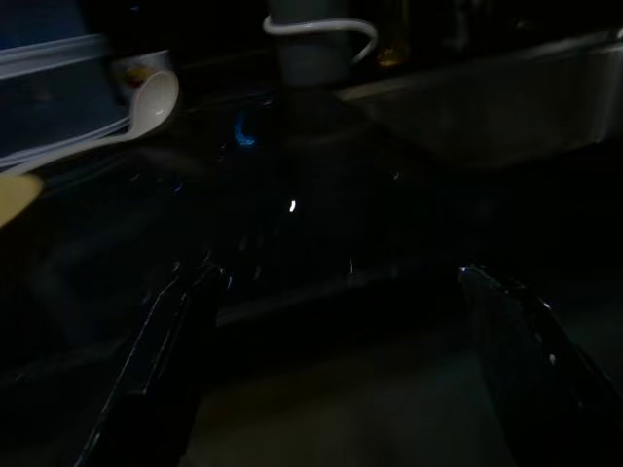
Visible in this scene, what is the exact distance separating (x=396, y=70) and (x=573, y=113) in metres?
0.319

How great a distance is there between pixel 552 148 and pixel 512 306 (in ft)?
2.423

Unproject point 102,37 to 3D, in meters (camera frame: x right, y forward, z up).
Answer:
(-0.251, 0.470, 0.228)

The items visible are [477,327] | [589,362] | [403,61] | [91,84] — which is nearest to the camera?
[589,362]

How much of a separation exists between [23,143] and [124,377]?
50.2 centimetres

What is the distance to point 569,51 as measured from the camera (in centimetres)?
64.1

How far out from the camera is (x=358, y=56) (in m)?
0.607

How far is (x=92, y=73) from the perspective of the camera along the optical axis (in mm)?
475

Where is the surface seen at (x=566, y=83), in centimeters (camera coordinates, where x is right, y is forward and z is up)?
(41.2, 64.9, 24.0)

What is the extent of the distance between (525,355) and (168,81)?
1.610 ft

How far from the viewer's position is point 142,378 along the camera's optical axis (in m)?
0.064

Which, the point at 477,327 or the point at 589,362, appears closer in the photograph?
the point at 589,362

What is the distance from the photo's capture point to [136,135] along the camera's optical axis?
18.01 inches

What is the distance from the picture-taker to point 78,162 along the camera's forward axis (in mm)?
423

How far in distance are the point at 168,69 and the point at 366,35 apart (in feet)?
0.941

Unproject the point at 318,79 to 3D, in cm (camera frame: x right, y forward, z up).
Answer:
(0.6, 57.3, 21.7)

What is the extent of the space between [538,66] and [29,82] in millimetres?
705

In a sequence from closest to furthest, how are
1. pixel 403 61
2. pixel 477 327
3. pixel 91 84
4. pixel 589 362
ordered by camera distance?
pixel 589 362 → pixel 477 327 → pixel 91 84 → pixel 403 61

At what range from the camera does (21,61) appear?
41.1cm

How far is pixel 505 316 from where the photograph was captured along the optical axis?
0.277ft

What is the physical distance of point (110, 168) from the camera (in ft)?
1.309

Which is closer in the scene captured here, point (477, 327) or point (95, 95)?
point (477, 327)

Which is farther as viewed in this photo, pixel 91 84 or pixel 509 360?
pixel 91 84
